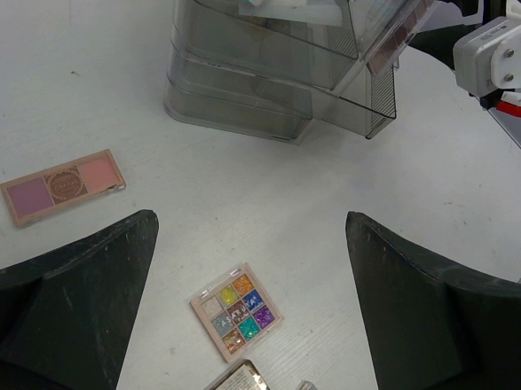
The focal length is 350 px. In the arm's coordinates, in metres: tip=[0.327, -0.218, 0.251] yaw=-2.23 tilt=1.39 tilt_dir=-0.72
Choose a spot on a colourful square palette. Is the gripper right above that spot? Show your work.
Colourful square palette: at (236, 310)
Spot straight below the gripper: (185, 303)
Offset right in the image ≈ 0.051 m
Offset up in the image ≈ -0.004 m
Image right, in the arm's axes = (cos(yaw), sin(yaw)) = (cos(-2.23), sin(-2.23)) = (-0.612, -0.790)
Image up, in the arm's axes = (-sin(yaw), cos(yaw)) = (0.790, -0.612)
Move = offset right * image right + offset up * image up = 0.051 * (-0.612, -0.790) + (-0.004) * (0.790, -0.612) = (-0.034, -0.038) m
Goal = tip + move = (0.327, -0.218) + (-0.034, -0.038) = (0.293, -0.256) m
Length of the move = sqrt((-0.034)^2 + (-0.038)^2) = 0.051 m
Lined up (within 0.02 m)? 0.051 >= 0.02, so no
